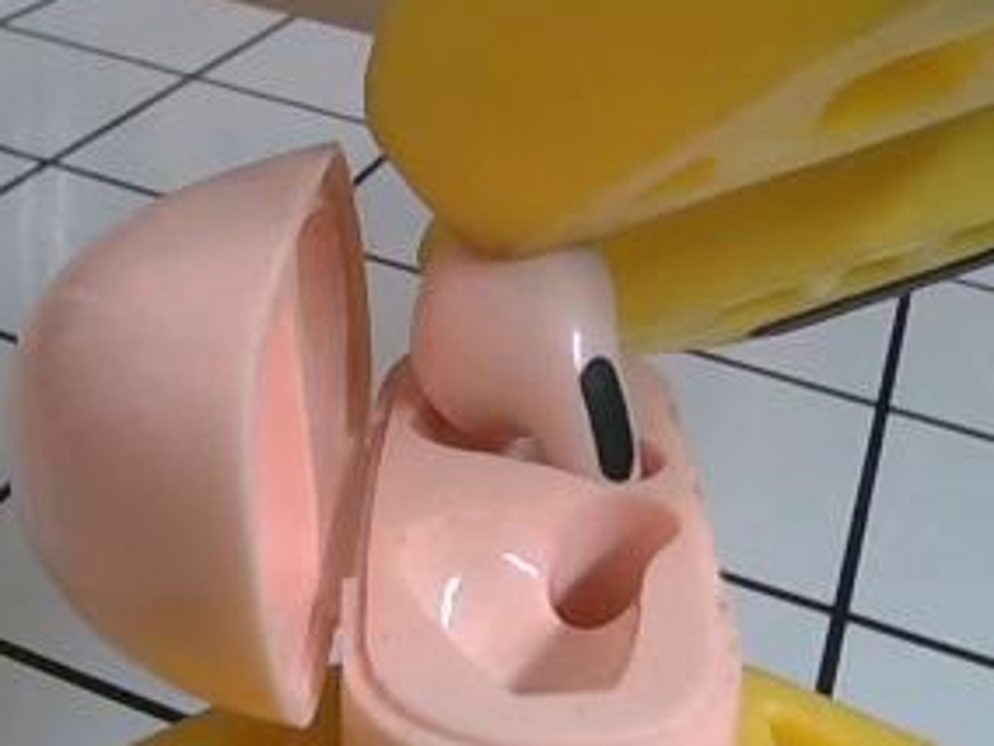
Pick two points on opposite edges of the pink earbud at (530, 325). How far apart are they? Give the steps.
Actual span ≈ 1.2 cm
Opposite edges: (523, 449), (534, 256)
Apparent span = √((534 − 523)² + (449 − 256)²) = 193 px
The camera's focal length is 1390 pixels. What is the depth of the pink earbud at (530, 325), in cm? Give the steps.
Depth = focal length × actual span ÷ apparent span = 1390 × 1.2 ÷ 193 = 8.6 cm
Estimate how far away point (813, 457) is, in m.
0.396
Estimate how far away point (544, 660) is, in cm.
7.4
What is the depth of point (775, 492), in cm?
38.0
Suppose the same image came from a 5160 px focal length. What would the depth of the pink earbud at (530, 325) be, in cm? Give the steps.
Depth = focal length × actual span ÷ apparent span = 5160 × 1.2 ÷ 193 = 32.1 cm
